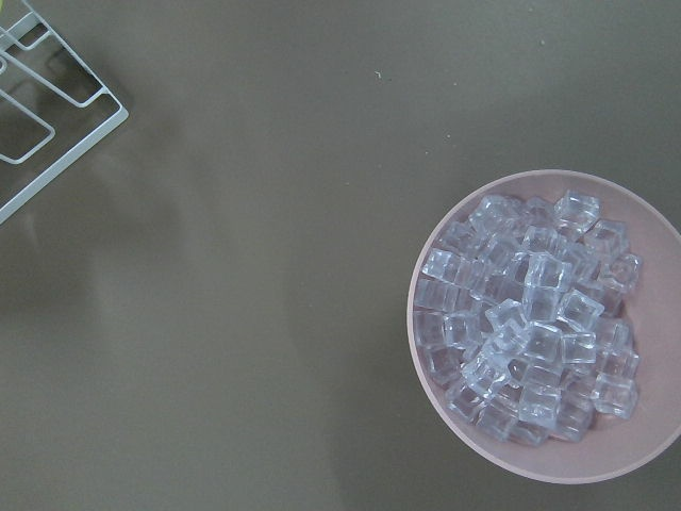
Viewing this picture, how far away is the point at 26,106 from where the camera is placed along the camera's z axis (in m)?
0.439

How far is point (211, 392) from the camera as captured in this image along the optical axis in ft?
1.317

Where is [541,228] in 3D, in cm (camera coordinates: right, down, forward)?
(14.6, -2.2, 36.0)

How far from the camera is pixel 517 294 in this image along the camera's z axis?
359 millimetres

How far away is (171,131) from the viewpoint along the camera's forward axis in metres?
0.439

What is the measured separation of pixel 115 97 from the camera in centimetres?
44.4

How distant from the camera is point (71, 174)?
43.2cm

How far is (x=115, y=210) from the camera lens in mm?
426

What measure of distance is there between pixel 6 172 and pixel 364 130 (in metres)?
0.313

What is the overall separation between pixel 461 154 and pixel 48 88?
373 millimetres

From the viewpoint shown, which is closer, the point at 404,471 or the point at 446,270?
the point at 446,270

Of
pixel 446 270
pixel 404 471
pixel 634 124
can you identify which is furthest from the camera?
pixel 634 124

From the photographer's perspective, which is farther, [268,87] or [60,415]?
[268,87]

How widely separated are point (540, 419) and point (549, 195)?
15.9cm

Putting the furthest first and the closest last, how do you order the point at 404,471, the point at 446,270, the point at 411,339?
the point at 404,471 → the point at 446,270 → the point at 411,339

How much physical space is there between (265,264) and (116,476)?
0.204 metres

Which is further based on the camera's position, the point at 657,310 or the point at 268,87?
the point at 268,87

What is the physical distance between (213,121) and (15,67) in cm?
18.8

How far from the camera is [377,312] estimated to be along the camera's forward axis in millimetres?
414

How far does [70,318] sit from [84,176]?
12.4 centimetres

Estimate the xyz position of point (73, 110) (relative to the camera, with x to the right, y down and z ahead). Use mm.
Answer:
(-236, -131, 437)

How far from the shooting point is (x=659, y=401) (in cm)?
33.5

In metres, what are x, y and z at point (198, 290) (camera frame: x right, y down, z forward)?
(-0.119, 0.027, 0.415)
